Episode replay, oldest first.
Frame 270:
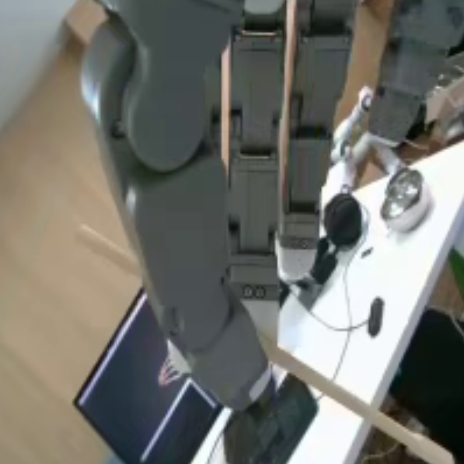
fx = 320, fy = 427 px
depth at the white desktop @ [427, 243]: 60 cm
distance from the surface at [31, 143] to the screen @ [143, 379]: 219 cm
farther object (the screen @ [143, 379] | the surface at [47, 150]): The surface at [47, 150]
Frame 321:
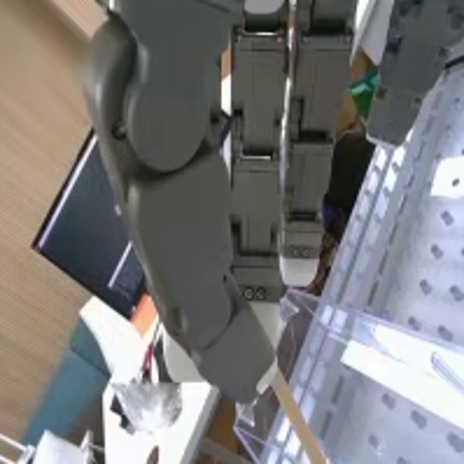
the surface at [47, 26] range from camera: 232 cm
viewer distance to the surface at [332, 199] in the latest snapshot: 99 cm
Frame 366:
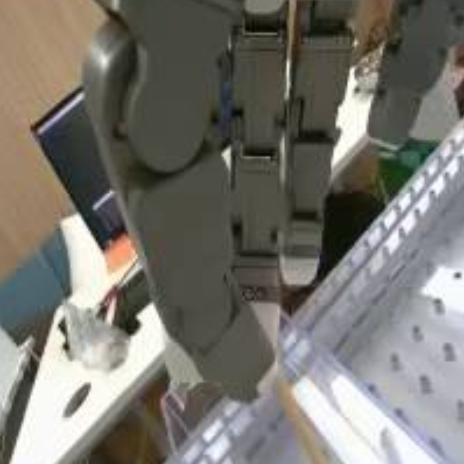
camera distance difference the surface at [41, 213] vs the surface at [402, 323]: 208 cm
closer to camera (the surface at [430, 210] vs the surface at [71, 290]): The surface at [430, 210]
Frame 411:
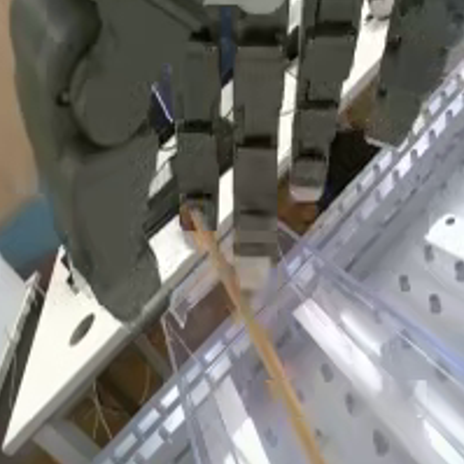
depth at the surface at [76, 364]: 56 cm
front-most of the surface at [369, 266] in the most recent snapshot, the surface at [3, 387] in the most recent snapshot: The surface at [369, 266] in the most recent snapshot
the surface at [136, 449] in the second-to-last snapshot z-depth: 169 cm
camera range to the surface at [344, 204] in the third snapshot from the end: 94 cm
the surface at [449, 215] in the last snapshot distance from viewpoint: 25 cm
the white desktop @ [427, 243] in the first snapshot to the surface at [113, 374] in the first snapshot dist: 79 cm
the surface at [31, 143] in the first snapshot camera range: 244 cm
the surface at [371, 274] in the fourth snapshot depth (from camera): 26 cm
